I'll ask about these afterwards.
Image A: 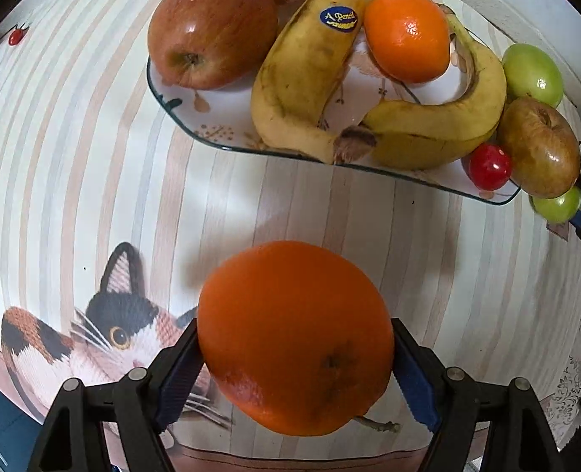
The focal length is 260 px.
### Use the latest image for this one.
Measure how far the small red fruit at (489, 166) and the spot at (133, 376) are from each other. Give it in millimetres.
Roughly 192mm in a straight line.

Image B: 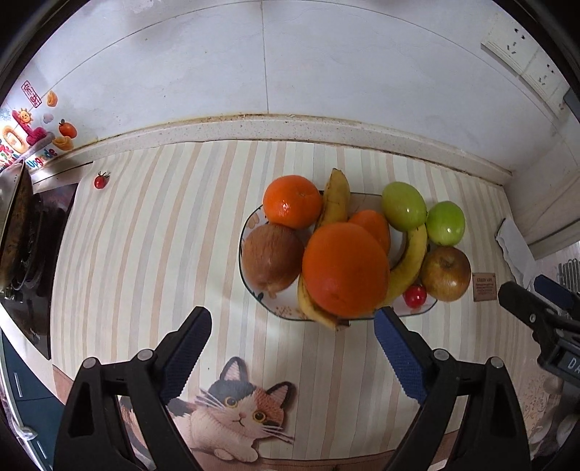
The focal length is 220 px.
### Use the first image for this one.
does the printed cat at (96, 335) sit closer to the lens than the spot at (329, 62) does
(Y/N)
N

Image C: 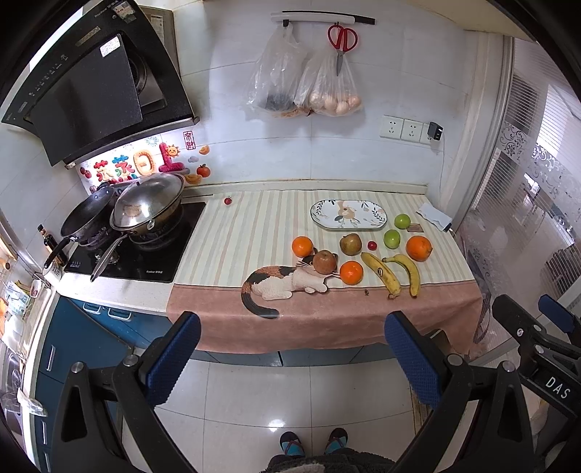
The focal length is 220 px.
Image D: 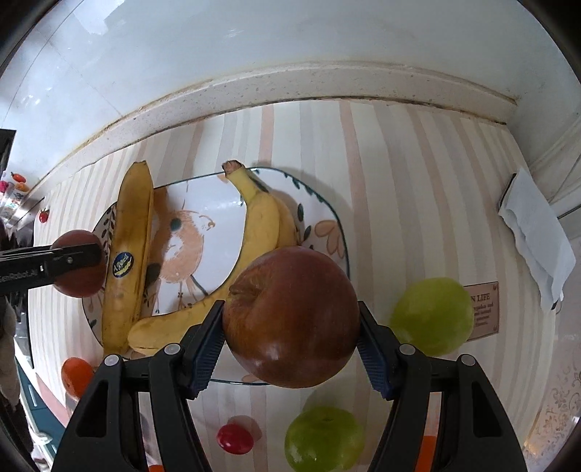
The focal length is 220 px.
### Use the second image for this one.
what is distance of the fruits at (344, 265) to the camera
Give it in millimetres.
162mm.

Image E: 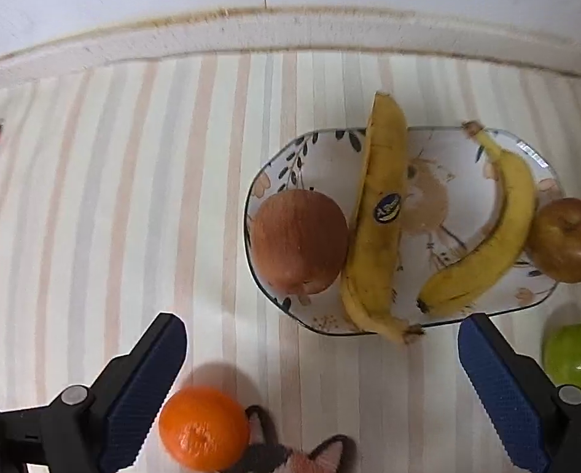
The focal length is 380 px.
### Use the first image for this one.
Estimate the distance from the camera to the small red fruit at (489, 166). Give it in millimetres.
It's 112mm away.

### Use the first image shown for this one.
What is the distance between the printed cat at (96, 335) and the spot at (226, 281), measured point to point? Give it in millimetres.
The distance is about 129mm.

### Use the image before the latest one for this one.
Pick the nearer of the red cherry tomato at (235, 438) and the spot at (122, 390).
Going with the spot at (122, 390).

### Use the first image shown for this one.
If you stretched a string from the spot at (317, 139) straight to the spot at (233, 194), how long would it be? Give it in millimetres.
Approximately 68mm.

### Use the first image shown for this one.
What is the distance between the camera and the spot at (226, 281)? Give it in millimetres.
The camera is 88mm from the spot at (226, 281).

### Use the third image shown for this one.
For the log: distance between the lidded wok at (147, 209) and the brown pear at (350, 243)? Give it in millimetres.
They're about 633mm apart.

